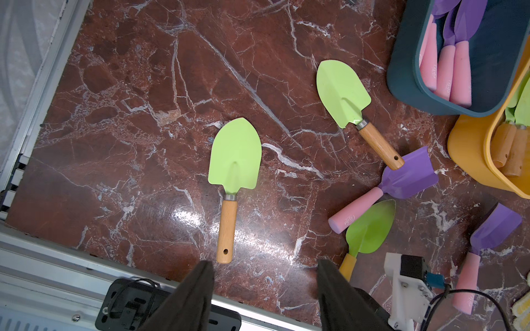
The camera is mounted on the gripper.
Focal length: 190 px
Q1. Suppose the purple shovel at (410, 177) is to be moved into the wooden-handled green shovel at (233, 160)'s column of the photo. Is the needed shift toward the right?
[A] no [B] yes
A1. A

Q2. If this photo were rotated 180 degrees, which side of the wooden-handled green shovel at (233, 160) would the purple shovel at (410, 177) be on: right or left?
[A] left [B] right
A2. A

